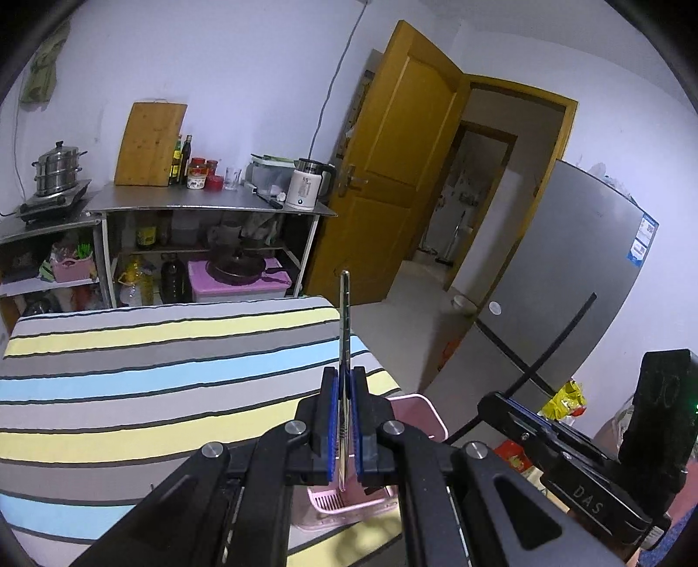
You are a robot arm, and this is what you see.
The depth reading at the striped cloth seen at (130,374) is 30 centimeters.
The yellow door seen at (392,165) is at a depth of 144 centimeters.
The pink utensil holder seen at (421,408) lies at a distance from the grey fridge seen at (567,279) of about 86 centimeters.
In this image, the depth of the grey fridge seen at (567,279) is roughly 72 centimeters.
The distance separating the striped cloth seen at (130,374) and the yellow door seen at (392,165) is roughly 160 centimeters.
